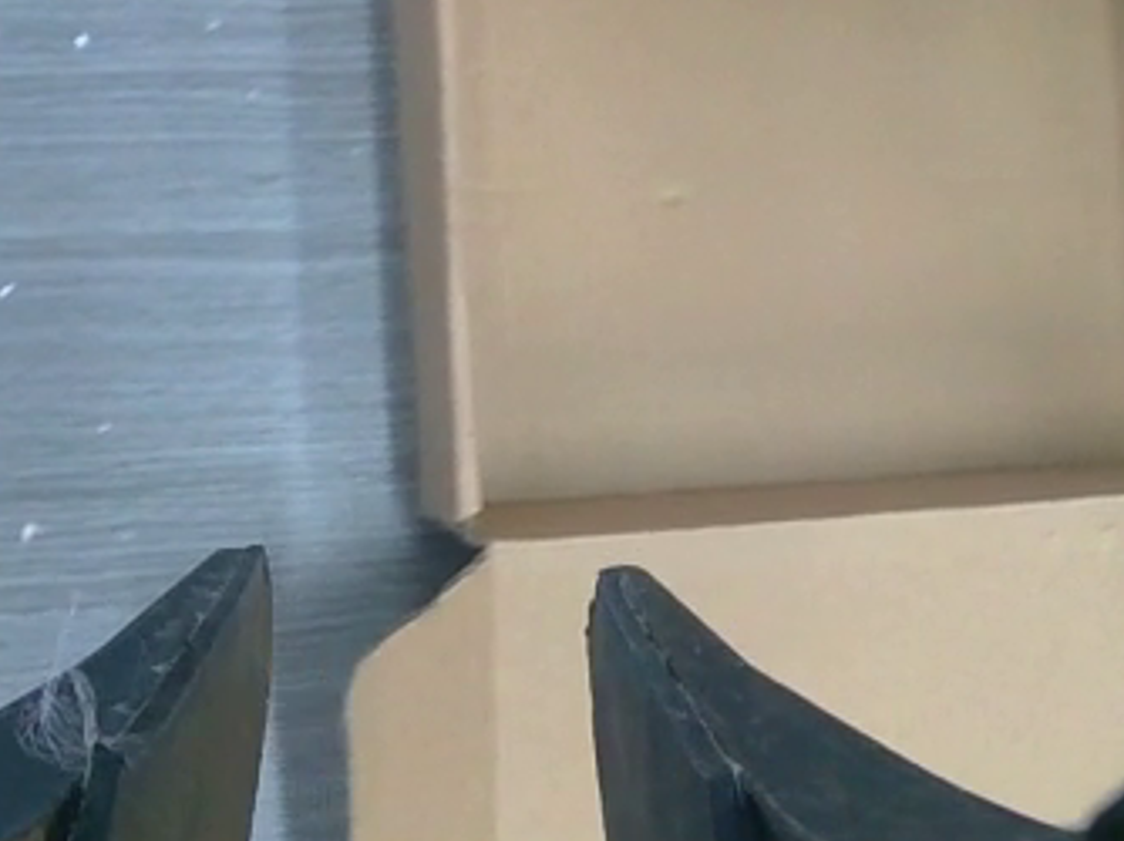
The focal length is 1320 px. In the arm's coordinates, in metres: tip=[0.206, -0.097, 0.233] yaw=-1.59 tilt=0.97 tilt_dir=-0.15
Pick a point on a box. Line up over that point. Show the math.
Box: at (880, 203)
Spot straight below the gripper: (269, 539)
Gap right in the image ≈ 0.186 m
Gap up in the image ≈ 0.105 m
Image right, in the arm's axes = (cos(yaw), sin(yaw)) = (cos(-1.59), sin(-1.59)) = (-0.019, -1.000)
Image up, in the arm's axes = (-sin(yaw), cos(yaw)) = (1.000, -0.019)
Move = gap right × image right + gap up × image up = 0.186 × (-0.019, -1.000) + 0.105 × (1.000, -0.019) = (0.101, -0.188) m
New position = tip + move = (0.206, -0.097) + (0.101, -0.188) = (0.307, -0.285) m
Distance to move = √(0.101² + (-0.188)²) = 0.213 m
Lined up already (within 0.02 m)? 0.213 ≥ 0.02, so no
